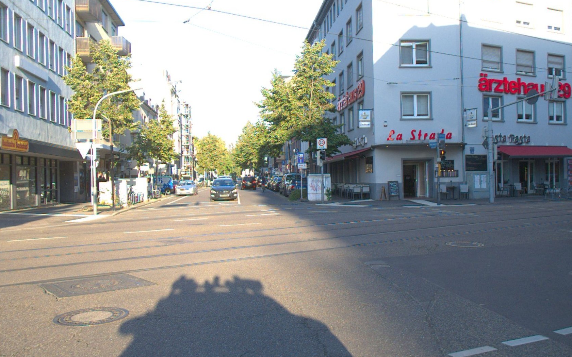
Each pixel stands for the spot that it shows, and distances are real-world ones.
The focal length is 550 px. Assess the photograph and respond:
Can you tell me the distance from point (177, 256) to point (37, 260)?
2.53 meters

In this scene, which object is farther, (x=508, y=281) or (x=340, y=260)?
(x=340, y=260)

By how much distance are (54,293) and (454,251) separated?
7111 millimetres

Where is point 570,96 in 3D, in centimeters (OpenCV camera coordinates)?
(2045, -564, 3957)

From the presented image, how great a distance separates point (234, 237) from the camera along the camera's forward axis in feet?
44.8

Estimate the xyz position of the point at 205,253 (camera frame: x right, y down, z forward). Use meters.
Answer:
(-1.57, 1.40, 10.74)

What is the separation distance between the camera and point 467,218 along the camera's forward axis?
1779 cm

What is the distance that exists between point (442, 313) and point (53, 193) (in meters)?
32.0

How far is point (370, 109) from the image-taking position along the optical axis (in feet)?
112

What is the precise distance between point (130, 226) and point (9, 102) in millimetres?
13912

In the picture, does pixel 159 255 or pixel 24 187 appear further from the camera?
pixel 24 187

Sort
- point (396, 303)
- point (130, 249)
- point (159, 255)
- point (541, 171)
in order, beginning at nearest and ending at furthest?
1. point (396, 303)
2. point (159, 255)
3. point (130, 249)
4. point (541, 171)

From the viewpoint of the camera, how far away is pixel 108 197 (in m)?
32.5

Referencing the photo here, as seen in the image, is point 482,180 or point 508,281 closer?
point 508,281

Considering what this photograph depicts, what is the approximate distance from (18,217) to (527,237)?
63.0 feet

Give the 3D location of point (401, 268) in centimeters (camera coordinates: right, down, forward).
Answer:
(185, 137, 878)

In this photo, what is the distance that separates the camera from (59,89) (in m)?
35.2

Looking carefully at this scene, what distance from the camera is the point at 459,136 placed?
34.3 m

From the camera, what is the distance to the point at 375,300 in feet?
21.7

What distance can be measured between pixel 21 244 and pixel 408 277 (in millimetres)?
9489

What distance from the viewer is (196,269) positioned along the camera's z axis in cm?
893

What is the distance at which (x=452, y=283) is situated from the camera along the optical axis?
765 cm

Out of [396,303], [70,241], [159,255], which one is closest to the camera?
[396,303]
